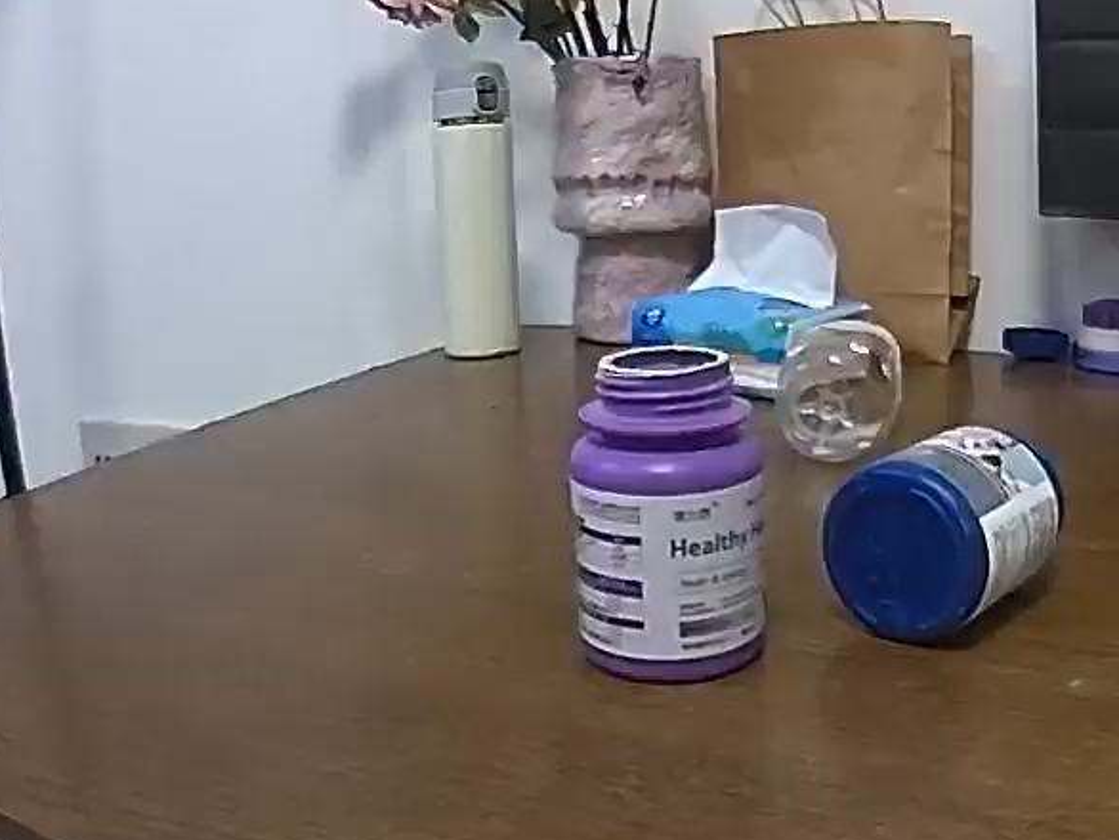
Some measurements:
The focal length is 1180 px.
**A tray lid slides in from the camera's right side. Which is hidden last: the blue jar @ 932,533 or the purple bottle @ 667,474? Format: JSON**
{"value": "the purple bottle"}

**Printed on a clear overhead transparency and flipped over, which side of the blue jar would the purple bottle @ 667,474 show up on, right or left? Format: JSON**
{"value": "right"}

